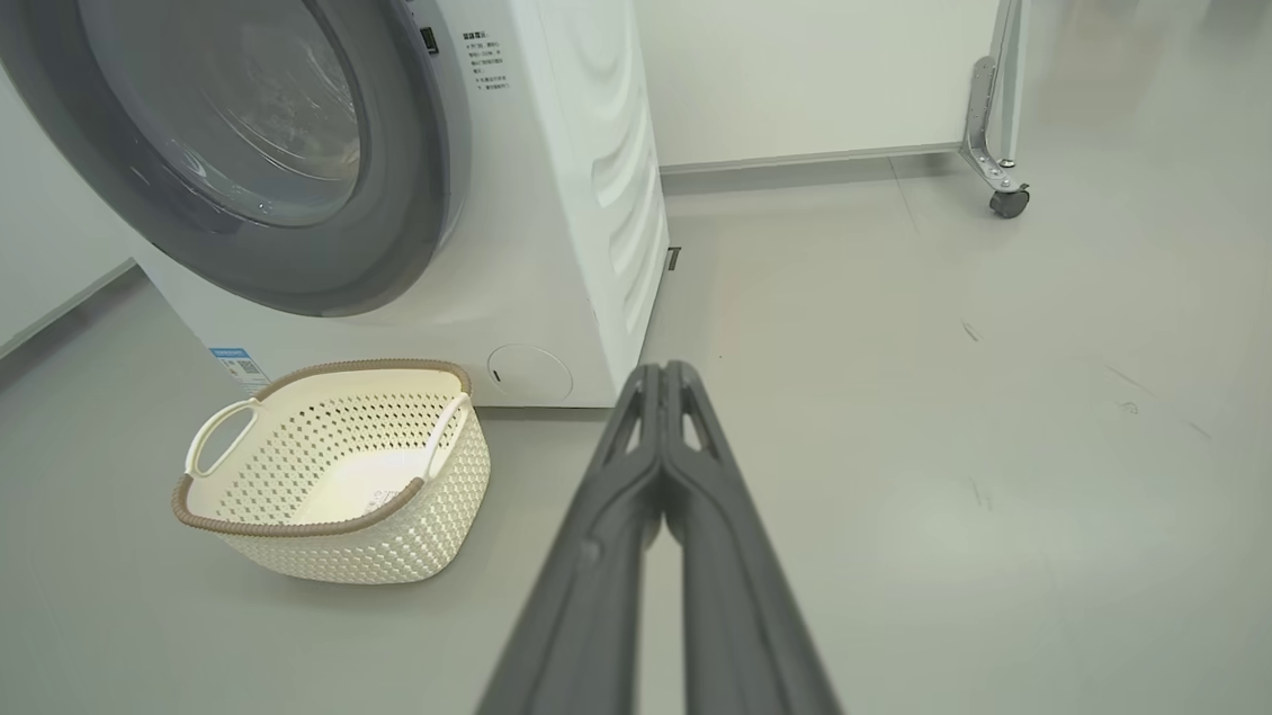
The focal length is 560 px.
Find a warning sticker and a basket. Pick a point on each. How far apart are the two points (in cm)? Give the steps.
Warning sticker: at (245, 373), depth ~ 78.2 cm
Basket: at (340, 491), depth ~ 70.3 cm
Difference across the image ~ 23.1 cm
Depth difference = 78.2 - 70.3 = 7.9 cm
Straight-line distance = sqrt(difference across the image**2 + depth difference**2) = sqrt(23.1**2 + 7.9**2) = 24.4 cm
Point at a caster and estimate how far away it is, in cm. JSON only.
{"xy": [1011, 200], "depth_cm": 96.9}
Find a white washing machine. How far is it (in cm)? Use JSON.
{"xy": [360, 243], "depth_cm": 55.3}
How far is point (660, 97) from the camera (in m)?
1.09
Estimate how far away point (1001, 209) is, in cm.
98.5
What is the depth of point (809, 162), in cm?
115.4
